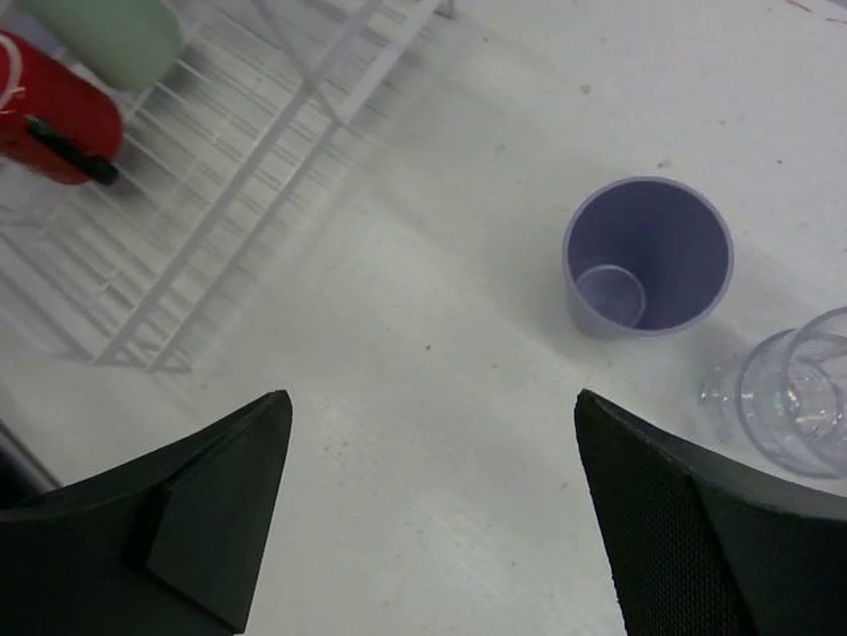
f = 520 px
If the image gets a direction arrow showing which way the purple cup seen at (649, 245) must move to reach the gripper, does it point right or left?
left
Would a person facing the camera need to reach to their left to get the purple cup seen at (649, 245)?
yes
